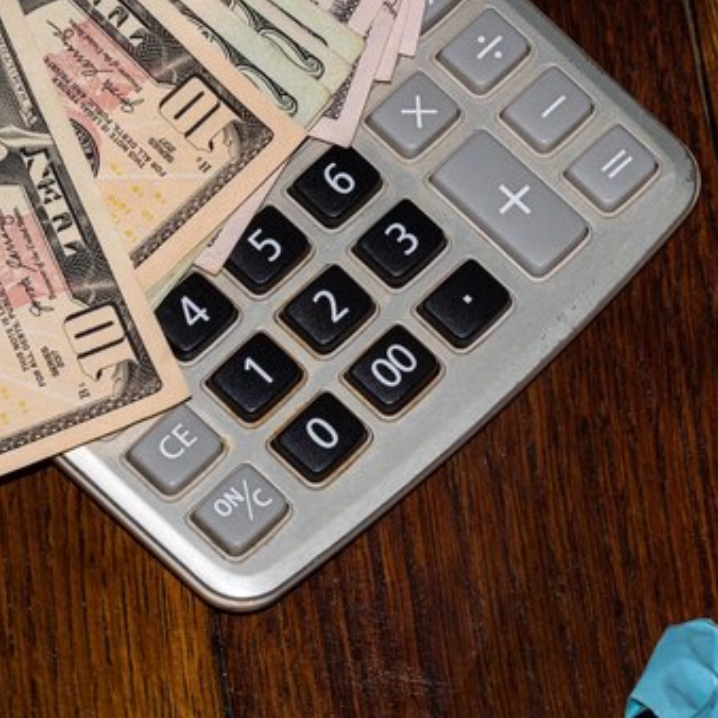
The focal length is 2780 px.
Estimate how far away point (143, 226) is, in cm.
52.8
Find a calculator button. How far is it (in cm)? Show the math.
Location: (510, 204)
Opposite edges: (453, 154), (568, 253)
Span in pixels = √((568 - 453)² + (253 - 154)²) = 152 px
Actual span ≈ 2.9 cm
Distance from the camera = focal length × actual span / span in pixels = 2780 × 2.9 / 152 = 53.0 cm
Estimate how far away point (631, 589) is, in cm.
51.2
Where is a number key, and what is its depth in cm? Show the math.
Location: (255, 379)
Opposite edges: (221, 400), (289, 355)
Span in pixels = √((289 - 221)² + (400 - 355)²) = 82 px
Actual span ≈ 1.5 cm
Distance from the camera = focal length × actual span / span in pixels = 2780 × 1.5 / 82 = 50.9 cm
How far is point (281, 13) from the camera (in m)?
0.547
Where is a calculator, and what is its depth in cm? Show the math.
Location: (389, 300)
Opposite edges: (160, 555), (600, 71)
Span in pixels = √((600 - 160)² + (555 - 71)²) = 654 px
Actual span ≈ 12.2 cm
Distance from the camera = focal length × actual span / span in pixels = 2780 × 12.2 / 654 = 51.9 cm
